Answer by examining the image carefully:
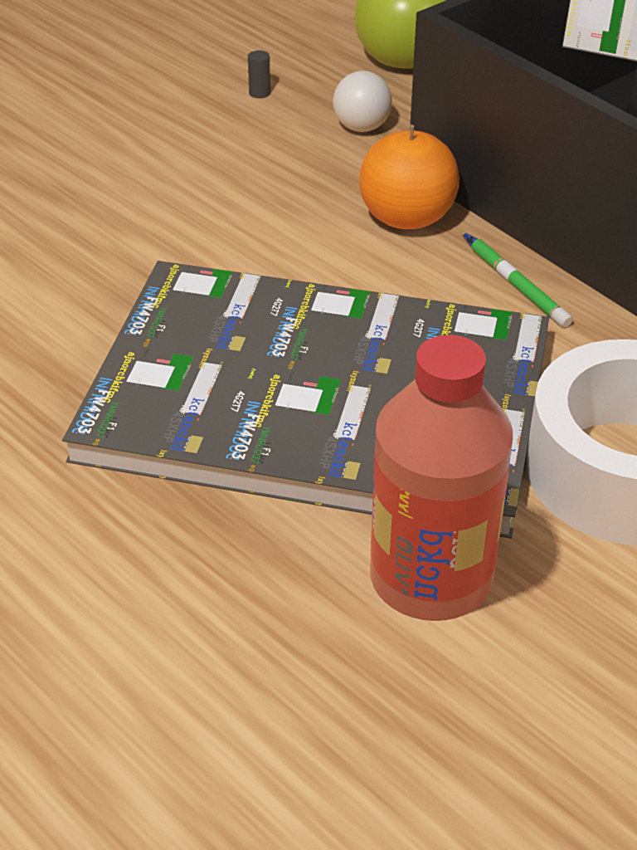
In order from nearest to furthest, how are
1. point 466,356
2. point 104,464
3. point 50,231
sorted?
point 466,356 → point 104,464 → point 50,231

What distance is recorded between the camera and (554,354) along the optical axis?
81.6cm

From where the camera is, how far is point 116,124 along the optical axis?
3.301ft

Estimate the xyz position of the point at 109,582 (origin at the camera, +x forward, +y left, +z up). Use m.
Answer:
(0.686, 0.106, -0.079)

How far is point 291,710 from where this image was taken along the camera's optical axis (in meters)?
0.630

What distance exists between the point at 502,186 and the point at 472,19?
11.6 cm

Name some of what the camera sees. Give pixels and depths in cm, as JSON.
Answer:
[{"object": "bottle", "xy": [440, 486], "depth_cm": 60.4}, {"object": "cap", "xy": [259, 74], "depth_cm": 102.0}]

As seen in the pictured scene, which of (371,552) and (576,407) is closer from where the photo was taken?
(371,552)

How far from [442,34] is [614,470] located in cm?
33.9

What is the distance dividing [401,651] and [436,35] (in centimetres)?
42.1

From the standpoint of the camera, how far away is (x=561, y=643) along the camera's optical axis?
0.658 m

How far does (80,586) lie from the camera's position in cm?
68.4

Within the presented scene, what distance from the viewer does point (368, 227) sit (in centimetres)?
91.1

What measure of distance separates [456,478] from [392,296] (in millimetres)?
250

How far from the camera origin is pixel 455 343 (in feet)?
1.968

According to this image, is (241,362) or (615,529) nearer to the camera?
(615,529)

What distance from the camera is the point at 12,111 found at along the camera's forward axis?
1.019 meters

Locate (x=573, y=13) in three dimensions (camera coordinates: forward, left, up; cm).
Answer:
(84.8, -15.9, 25.6)
